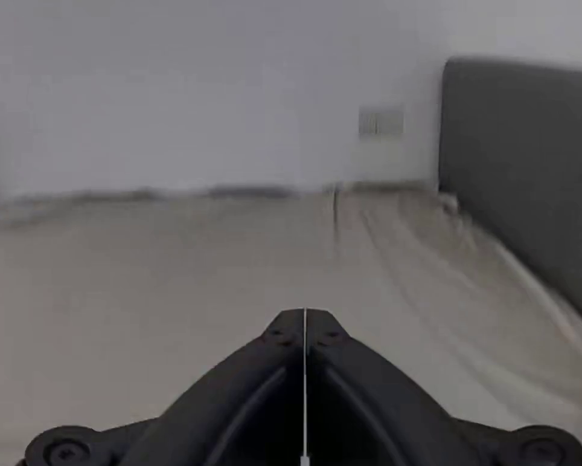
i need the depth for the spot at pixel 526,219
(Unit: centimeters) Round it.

75 cm

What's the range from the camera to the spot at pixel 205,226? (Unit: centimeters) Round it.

108 cm

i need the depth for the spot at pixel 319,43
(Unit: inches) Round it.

42 in

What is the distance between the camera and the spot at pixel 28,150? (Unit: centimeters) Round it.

120 cm

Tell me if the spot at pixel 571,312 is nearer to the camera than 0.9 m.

yep

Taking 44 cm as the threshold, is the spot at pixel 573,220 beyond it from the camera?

yep

